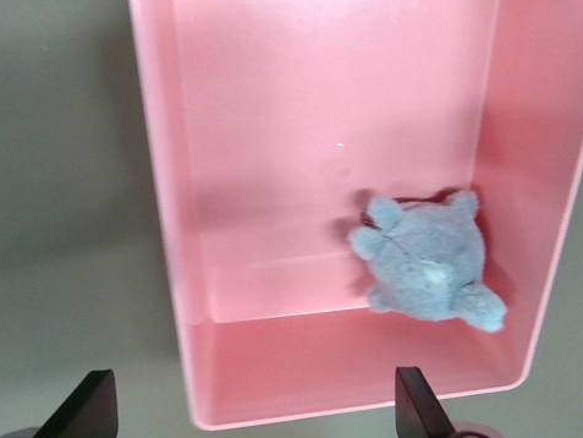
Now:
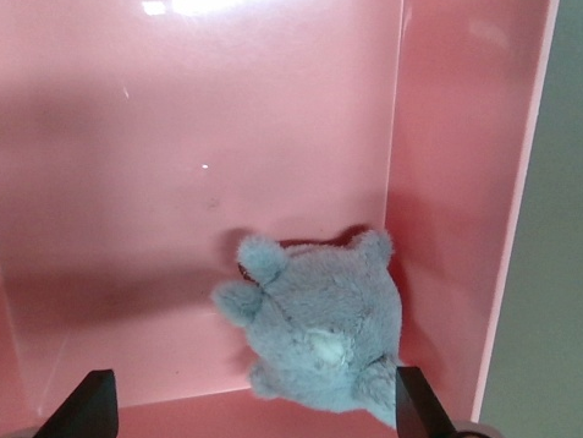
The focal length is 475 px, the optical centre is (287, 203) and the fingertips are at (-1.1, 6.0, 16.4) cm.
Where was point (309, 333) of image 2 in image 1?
[421, 263]
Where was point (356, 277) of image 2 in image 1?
[453, 225]
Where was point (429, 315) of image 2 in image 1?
[506, 253]
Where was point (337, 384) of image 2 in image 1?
[440, 299]
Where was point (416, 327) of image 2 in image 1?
[494, 262]
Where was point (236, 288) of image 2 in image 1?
[367, 232]
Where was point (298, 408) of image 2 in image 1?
[406, 318]
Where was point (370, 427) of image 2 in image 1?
[460, 331]
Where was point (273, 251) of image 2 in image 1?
[393, 206]
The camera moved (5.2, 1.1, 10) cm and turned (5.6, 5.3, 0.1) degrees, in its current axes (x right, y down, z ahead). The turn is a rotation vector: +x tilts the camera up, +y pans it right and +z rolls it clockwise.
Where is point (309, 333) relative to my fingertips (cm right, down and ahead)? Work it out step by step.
In image 1: (421, 263)
Lens distortion: small
Without the rotation = (421, 263) rotated by (-5.6, -5.3, -0.1) degrees = (377, 309)
Parallax in x = 377 - 309 = 68 px
Pixels from centre = 377 - 287 = 90 px
Depth = (focal length · move right - pixels from centre · move ahead) / parallax = (475 · 5.2 - 90 · 10) / 68 = (2470 - 900) / 68 = 1570 / 68 = 23.1 cm
Right of the camera = (x - centre x) · depth / focal length = (309 - 287) · 23.1 / 475 = 1.1 cm
Down from the camera = (y - centre y) · depth / focal length = (333 - 203) · 23.1 / 475 = 6.3 cm
Offset = (right, down, depth) - fingertips = (1.1, 6.3, 23.1) - (-1.1, 6.0, 16.4) = (2.2, 0.3, 6.7) cm
Would closing now pinch that exact spot? no
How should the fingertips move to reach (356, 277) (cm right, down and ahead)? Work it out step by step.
In image 1: (453, 225)
Lens distortion: small
Without the rotation = (453, 225) rotated by (-5.6, -5.3, -0.1) degrees = (406, 270)
Parallax in x = 406 - 356 = 50 px
Pixels from centre = 406 - 287 = 119 px
Depth = (focal length · move right - pixels from centre · move ahead) / parallax = (475 · 5.2 - 119 · 10) / 50 = (2470 - 1190) / 50 = 1280 / 50 = 25.6 cm
Right of the camera = (x - centre x) · depth / focal length = (356 - 287) · 25.6 / 475 = 3.7 cm
Down from the camera = (y - centre y) · depth / focal length = (277 - 203) · 25.6 / 475 = 4.0 cm
Offset = (right, down, depth) - fingertips = (3.7, 4.0, 25.6) - (-1.1, 6.0, 16.4) = (4.8, -2.0, 9.2) cm
Would closing now pinch that exact spot? no
